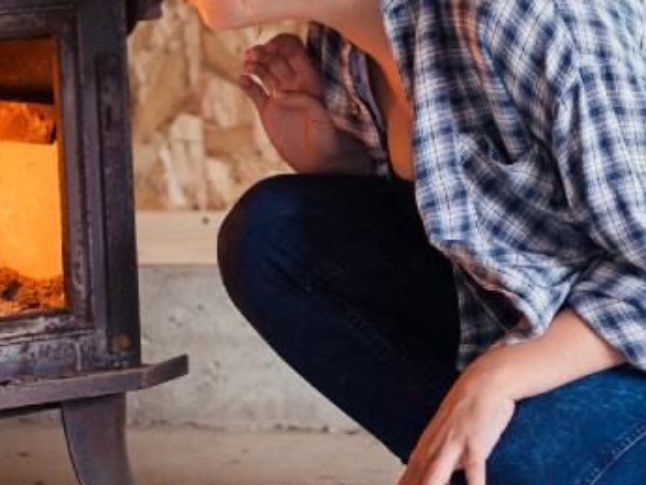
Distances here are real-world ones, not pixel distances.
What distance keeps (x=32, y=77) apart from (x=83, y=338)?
12.4 inches

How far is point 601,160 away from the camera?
83.1 inches

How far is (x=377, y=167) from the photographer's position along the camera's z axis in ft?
8.58

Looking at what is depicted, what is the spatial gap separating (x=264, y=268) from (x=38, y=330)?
0.87ft

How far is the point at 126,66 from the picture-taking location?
2.52m

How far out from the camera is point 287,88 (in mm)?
2582

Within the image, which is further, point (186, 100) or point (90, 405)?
point (186, 100)

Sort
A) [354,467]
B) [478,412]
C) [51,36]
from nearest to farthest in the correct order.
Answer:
[478,412] → [51,36] → [354,467]

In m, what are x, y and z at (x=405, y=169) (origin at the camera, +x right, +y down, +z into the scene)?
(0.09, -0.08, 2.56)

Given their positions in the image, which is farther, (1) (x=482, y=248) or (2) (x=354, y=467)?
(2) (x=354, y=467)

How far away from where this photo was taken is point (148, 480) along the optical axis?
129 inches

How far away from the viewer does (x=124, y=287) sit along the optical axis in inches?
101

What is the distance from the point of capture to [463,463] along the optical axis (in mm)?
2127

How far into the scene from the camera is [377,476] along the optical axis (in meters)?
3.29

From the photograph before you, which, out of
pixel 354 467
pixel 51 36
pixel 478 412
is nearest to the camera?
pixel 478 412

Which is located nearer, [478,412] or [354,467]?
[478,412]

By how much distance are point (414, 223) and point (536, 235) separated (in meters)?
0.35

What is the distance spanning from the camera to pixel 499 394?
2139mm

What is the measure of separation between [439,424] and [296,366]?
50cm

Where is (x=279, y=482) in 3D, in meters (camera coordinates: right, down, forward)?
(-0.06, 0.34, 3.26)

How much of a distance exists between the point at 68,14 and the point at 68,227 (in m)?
0.24

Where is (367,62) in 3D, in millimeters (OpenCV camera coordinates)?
(50, -200, 2508)

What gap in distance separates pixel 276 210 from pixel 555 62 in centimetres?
55
